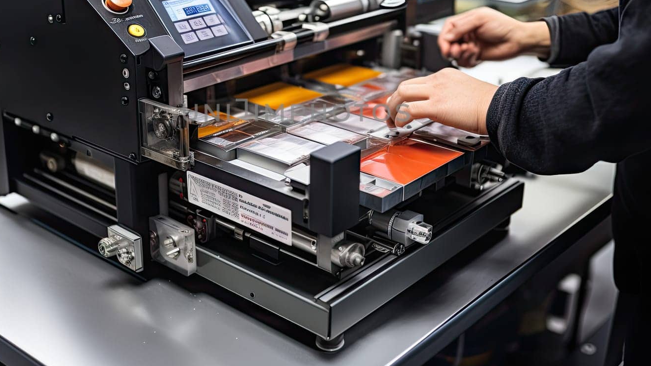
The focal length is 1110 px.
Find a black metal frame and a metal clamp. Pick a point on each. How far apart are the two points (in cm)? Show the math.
Black metal frame: pixel (361, 284), depth ≈ 113.9 cm
Metal clamp: pixel (173, 244), depth ≈ 121.0 cm
Offset across the image ≈ 20.4 cm
Depth offset = 121.0 − 113.9 = 7.1 cm
Distance = √(offset across the image² + depth offset²) = √(20.4² + 7.1²) = 21.6 cm
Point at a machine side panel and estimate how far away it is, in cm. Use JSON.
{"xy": [43, 66], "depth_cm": 125.3}
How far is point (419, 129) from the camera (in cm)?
125.0
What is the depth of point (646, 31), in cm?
103.3
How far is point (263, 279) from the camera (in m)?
1.154
